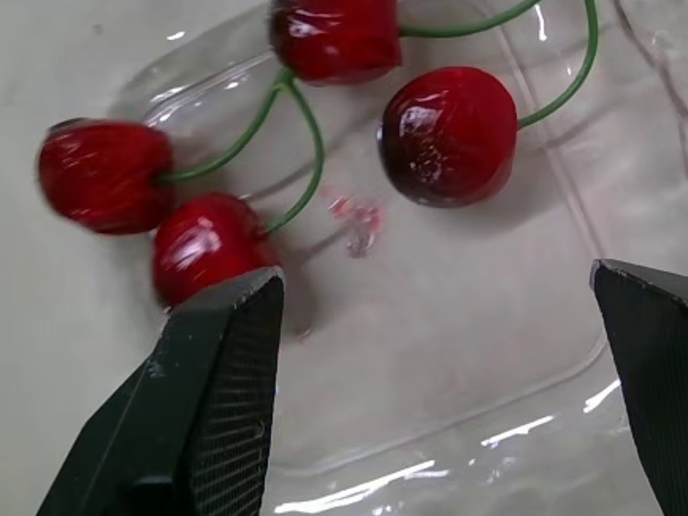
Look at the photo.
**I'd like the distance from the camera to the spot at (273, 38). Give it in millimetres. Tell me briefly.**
The depth of the spot at (273, 38) is 137 millimetres.

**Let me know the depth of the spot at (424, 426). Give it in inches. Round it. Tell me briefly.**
The camera sees the spot at (424, 426) at a depth of 6 inches.

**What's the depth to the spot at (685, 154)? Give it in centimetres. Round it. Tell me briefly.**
Along the camera's viewing axis, the spot at (685, 154) is 14 centimetres out.

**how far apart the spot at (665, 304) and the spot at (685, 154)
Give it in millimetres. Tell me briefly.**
Measured point to point, the spot at (665, 304) and the spot at (685, 154) are 75 millimetres apart.

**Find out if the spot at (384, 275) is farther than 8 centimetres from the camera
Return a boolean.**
True

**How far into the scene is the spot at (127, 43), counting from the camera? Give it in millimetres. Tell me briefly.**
The z-distance from the camera to the spot at (127, 43) is 162 millimetres.

